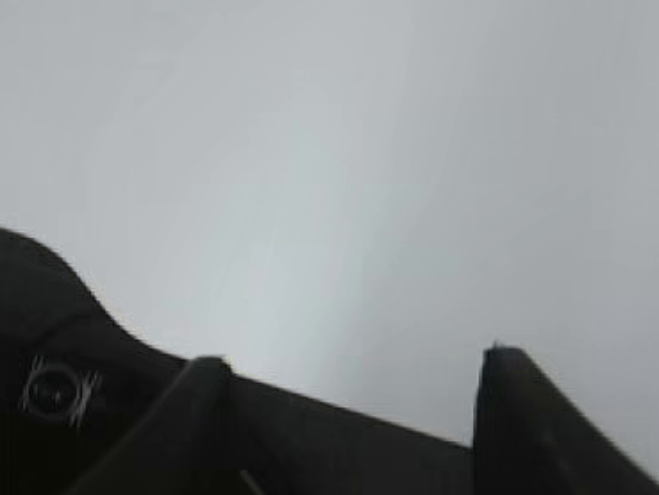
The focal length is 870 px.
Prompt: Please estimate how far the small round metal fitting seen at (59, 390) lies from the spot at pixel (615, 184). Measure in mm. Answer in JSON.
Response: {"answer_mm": 208}

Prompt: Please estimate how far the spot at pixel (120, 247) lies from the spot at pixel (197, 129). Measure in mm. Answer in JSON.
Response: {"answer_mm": 50}

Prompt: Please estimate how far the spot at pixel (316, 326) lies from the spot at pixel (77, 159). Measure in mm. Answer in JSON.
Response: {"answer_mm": 105}

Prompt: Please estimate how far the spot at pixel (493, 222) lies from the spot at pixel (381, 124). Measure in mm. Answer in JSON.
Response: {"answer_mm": 53}

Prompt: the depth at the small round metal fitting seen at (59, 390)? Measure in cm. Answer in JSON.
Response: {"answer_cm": 31.2}

